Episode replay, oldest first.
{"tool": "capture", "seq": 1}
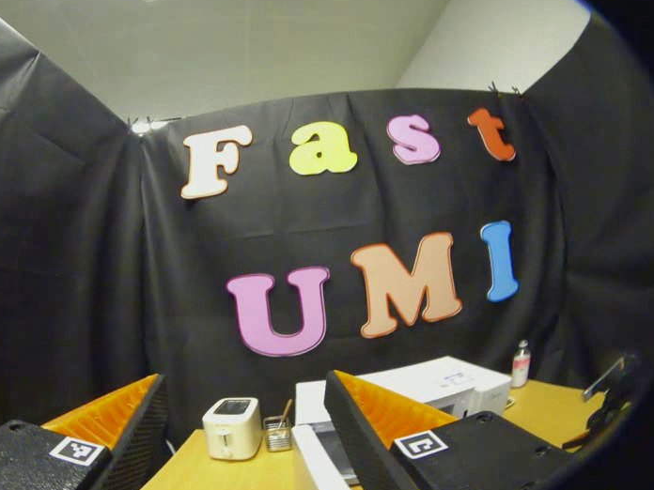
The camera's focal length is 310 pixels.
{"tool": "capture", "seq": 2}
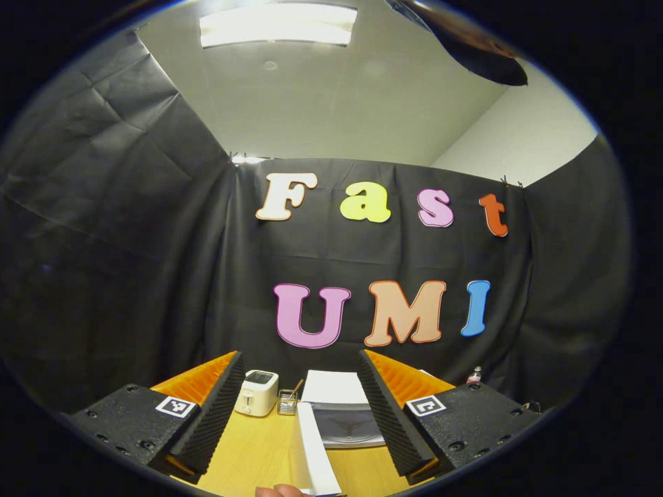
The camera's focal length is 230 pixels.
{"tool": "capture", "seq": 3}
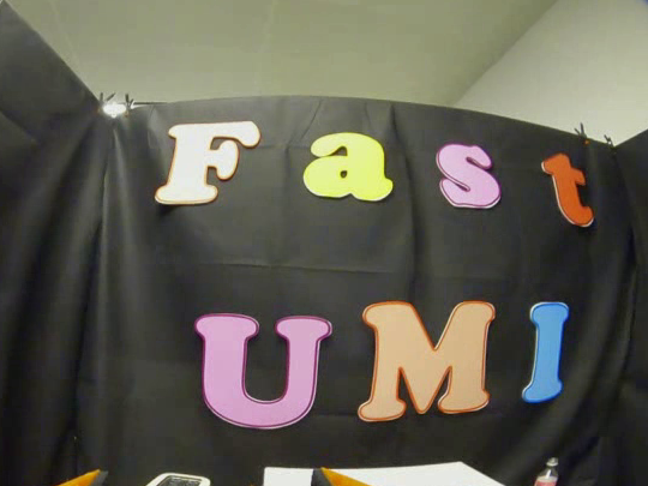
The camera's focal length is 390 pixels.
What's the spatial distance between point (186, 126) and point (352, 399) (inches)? The estimated distance from point (352, 399) to point (186, 126) is 38.5 inches.
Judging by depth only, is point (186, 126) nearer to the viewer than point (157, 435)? nope
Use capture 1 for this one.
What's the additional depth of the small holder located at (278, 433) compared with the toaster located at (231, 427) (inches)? Subtracting the depth of the toaster located at (231, 427) from that of the small holder located at (278, 433) gives 3.9 inches.
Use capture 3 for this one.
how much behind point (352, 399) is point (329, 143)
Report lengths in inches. Point (329, 143) is farther from the camera than point (352, 399) by 11.2 inches.
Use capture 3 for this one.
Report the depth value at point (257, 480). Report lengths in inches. Point (257, 480) has a depth from the camera of 28.2 inches.
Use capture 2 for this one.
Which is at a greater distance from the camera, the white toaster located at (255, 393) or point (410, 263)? When the white toaster located at (255, 393) and point (410, 263) are compared by camera distance, the farther is point (410, 263).
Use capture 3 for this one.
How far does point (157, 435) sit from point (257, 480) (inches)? A string stretched from point (257, 480) to point (157, 435) would measure 10.7 inches.
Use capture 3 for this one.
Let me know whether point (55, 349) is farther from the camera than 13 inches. yep
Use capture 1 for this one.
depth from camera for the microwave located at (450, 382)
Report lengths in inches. The estimated depth of the microwave located at (450, 382) from the camera is 20.4 inches.
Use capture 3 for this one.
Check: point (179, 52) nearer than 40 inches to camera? nope
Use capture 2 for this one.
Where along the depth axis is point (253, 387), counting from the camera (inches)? Point (253, 387) sits 21.2 inches from the camera.
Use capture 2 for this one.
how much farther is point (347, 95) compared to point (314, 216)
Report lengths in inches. Point (347, 95) sits deeper in the scene than point (314, 216), by 22.5 inches.
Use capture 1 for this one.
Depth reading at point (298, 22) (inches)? Point (298, 22) has a depth from the camera of 60.7 inches.
